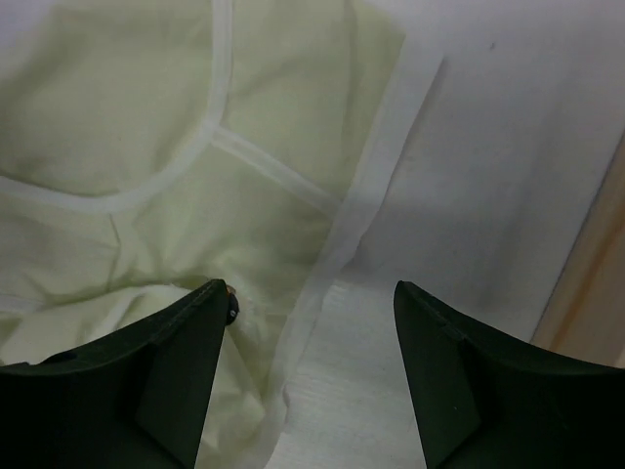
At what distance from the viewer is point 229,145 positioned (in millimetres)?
169

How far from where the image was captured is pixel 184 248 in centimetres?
19.1

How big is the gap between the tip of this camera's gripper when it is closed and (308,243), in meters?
0.03

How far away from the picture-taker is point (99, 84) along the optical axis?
0.17 m

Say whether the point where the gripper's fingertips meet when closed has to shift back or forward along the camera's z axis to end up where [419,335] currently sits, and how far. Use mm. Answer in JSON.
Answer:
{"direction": "back", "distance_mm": 38}

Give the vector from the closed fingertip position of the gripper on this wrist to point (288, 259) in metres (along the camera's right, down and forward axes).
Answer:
(-0.007, -0.006, 0.033)

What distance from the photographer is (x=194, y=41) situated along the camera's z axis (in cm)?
15.9

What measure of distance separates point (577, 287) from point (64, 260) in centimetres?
24.6

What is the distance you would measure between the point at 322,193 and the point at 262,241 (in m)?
0.04

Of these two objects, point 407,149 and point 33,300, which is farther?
point 33,300

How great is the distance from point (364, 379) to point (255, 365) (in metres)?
0.06

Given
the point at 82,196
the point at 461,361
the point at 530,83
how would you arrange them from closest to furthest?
the point at 461,361
the point at 530,83
the point at 82,196

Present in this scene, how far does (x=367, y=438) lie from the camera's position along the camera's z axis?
204 millimetres

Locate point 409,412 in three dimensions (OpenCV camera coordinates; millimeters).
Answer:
(51, 92, 195)

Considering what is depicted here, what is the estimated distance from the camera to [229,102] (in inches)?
6.43

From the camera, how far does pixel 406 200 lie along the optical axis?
6.46 inches

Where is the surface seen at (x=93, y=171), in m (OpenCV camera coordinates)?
(-0.107, -0.030, 0.187)

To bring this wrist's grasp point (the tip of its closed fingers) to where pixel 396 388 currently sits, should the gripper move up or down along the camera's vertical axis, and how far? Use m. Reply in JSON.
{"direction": "down", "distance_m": 0.059}

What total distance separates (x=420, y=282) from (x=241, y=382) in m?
0.10

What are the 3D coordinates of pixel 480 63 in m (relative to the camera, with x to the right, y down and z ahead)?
(0.064, -0.064, 0.143)

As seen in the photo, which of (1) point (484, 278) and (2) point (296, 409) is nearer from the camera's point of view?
(1) point (484, 278)

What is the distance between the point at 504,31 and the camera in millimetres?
139

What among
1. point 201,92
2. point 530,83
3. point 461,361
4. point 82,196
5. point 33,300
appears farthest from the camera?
point 33,300

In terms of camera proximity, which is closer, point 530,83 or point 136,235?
point 530,83

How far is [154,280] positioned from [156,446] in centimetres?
12.6

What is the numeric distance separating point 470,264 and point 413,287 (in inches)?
2.05

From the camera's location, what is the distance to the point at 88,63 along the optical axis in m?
0.17
